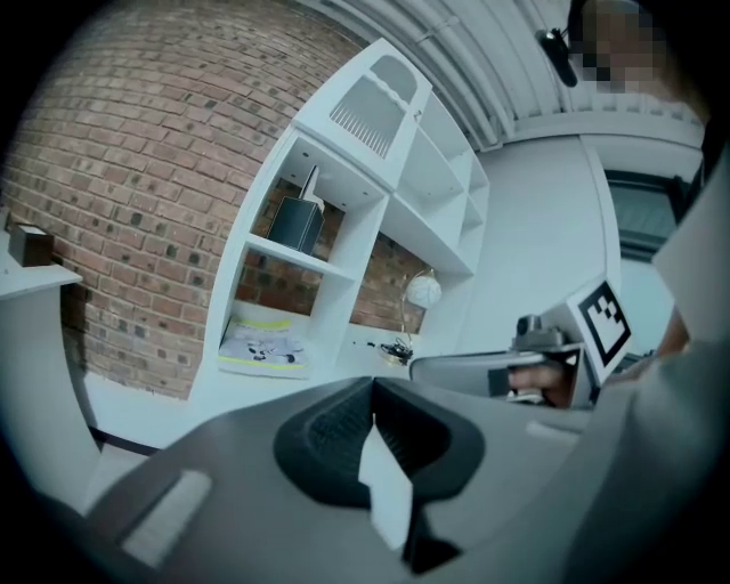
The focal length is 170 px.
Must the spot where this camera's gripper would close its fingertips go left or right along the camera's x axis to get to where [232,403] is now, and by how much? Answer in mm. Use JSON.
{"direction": "left", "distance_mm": 215}

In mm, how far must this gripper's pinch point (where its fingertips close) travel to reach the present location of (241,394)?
268

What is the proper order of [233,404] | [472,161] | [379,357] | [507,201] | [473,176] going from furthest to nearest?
[507,201] > [473,176] > [472,161] > [379,357] > [233,404]

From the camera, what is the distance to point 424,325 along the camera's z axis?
1024 millimetres

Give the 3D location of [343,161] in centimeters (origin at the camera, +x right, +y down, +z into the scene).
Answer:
(-5.8, -30.2, 34.0)

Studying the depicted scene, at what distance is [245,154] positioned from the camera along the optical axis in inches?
16.67

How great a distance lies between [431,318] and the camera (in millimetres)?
1000

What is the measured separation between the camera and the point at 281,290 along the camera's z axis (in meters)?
0.594

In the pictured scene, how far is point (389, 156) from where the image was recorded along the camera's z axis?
15.44 inches

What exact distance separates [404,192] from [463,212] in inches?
11.89

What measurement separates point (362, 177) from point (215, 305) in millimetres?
421

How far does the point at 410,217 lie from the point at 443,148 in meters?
0.657

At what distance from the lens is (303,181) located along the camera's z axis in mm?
455

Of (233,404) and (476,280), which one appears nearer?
(233,404)

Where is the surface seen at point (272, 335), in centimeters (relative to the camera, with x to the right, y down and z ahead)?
(-26.2, 12.0, 42.2)

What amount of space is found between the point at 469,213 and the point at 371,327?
81.1cm

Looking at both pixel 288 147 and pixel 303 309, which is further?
pixel 303 309

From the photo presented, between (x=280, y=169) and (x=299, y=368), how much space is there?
1.421 feet

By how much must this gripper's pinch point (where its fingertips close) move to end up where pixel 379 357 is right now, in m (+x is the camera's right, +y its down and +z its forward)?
(0.032, 0.202, 0.532)

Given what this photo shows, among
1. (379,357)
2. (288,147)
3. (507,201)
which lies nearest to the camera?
(288,147)

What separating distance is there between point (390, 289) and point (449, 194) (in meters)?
0.577

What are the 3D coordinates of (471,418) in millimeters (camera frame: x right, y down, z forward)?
(37, 46, 48)

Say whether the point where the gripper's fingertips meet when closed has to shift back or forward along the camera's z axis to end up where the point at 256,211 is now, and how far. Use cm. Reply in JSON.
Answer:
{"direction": "forward", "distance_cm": 15.4}

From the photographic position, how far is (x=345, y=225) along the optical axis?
576 mm

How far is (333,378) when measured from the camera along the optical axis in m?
0.385

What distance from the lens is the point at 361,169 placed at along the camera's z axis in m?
0.368
